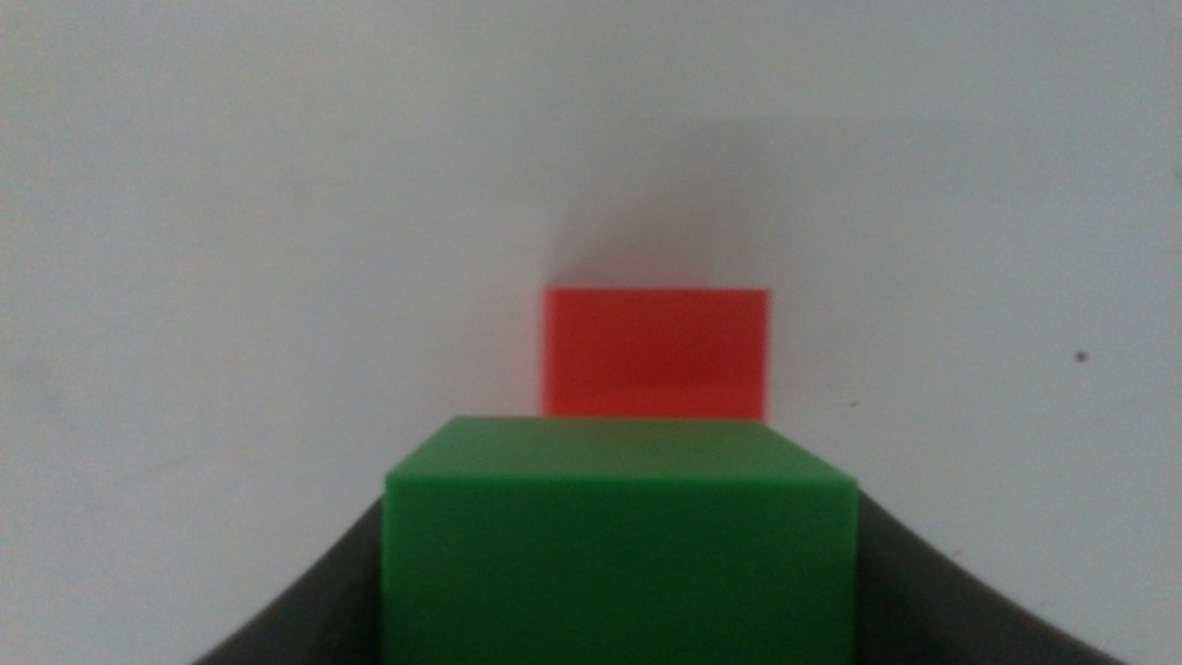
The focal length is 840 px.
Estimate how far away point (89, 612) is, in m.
0.216
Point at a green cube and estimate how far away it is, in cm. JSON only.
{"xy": [621, 542], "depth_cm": 9.8}
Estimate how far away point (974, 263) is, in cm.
24.4
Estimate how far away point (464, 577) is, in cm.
9.6
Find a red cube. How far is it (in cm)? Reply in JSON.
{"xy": [658, 351], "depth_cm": 19.3}
